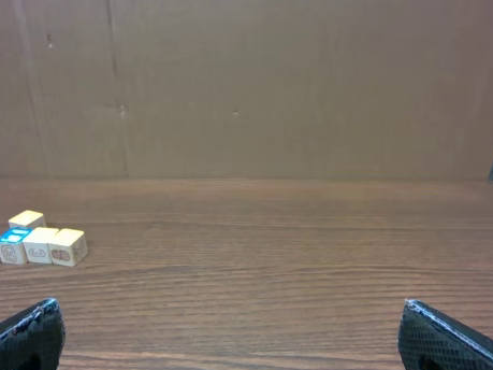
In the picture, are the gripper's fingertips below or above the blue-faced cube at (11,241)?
below
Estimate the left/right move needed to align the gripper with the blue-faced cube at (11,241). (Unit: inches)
left: 9.9
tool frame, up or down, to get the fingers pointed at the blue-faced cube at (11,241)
down
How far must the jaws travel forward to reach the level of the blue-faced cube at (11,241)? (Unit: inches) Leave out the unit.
10.4
